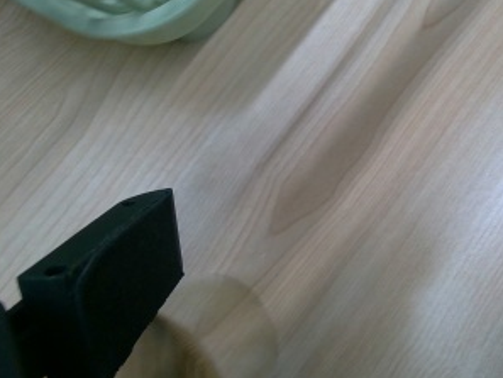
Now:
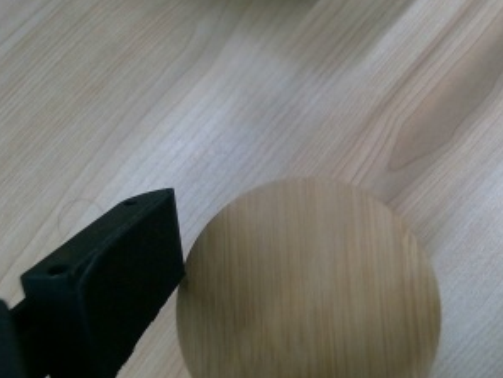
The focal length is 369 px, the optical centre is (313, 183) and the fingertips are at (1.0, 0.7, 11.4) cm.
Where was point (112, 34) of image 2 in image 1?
out of view
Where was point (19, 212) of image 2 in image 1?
out of view
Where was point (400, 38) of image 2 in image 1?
[277, 93]
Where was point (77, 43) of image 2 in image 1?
out of view
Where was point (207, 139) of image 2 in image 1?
[80, 213]
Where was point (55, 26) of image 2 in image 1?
out of view
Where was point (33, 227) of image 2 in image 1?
out of view
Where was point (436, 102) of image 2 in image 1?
[315, 158]
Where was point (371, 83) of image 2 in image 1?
[249, 143]
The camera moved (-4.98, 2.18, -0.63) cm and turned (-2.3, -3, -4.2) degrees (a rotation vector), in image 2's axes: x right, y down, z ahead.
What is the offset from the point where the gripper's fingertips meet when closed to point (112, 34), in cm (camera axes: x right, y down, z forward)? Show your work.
Match in image 1: out of view, so can't triangulate
Estimated depth ≈ 20.4 cm
Right of the camera = (x - centre x) × depth / focal length = (112 - 313) × 20.4 / 369 = -11.1 cm
Down from the camera = (y - centre y) × depth / focal length = (34 - 183) × 20.4 / 369 = -8.2 cm
From the fingertips = (right, down, depth) - fingertips = (-11.1, -8.2, 20.4) - (1.0, 0.7, 11.4) = (-12.1, -8.9, 9.0) cm
Between the fingers? no
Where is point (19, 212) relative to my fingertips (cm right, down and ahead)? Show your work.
Match in image 1: out of view, so can't triangulate
Estimated depth ≈ 19.7 cm
Right of the camera ≈ -15.9 cm
Down from the camera ≈ 1.6 cm
From the fingertips = (right, down, depth) - fingertips = (-15.9, 1.6, 19.7) - (1.0, 0.7, 11.4) = (-16.9, 0.9, 8.3) cm
Between the fingers? no
